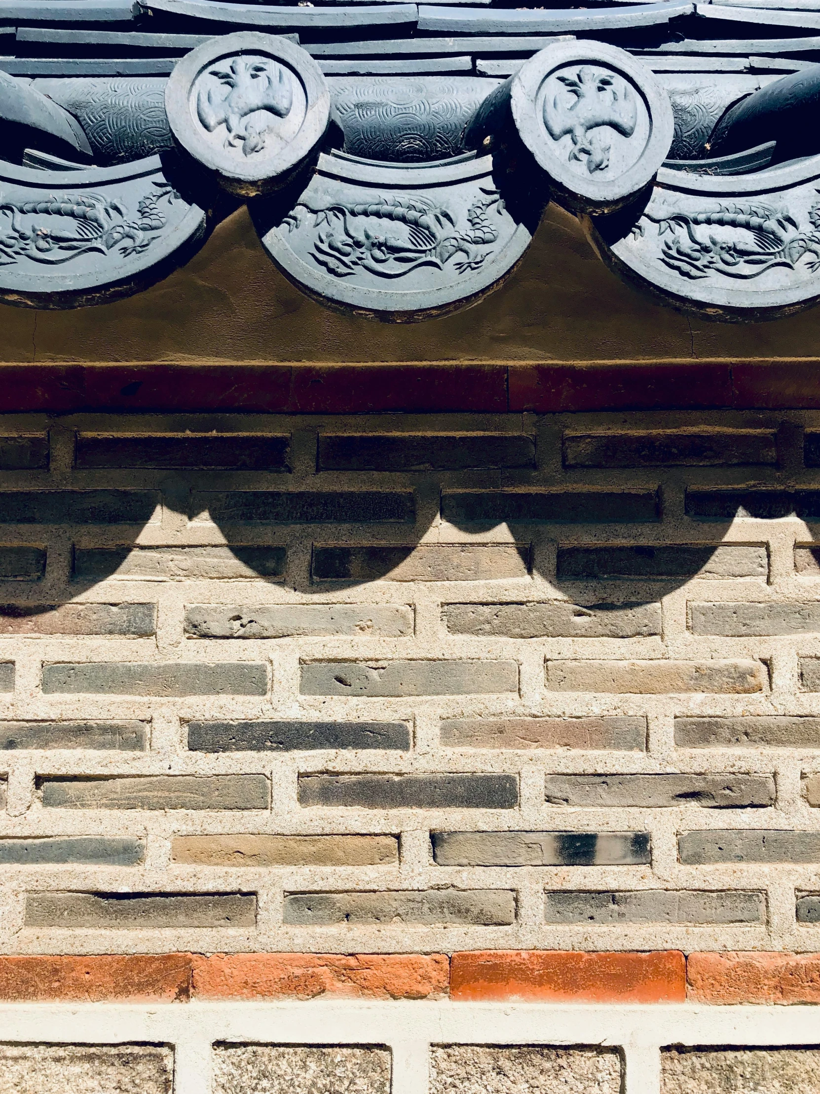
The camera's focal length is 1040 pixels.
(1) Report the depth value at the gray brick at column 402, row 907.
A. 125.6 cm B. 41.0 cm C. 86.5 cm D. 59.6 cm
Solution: C. 86.5 cm
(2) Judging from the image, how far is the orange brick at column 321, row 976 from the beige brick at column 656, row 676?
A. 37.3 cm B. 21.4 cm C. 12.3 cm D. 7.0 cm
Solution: A. 37.3 cm
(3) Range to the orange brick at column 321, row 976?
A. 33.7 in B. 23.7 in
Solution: A. 33.7 in
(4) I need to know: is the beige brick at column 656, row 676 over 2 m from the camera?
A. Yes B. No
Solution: B. No
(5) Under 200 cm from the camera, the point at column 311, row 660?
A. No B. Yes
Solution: B. Yes
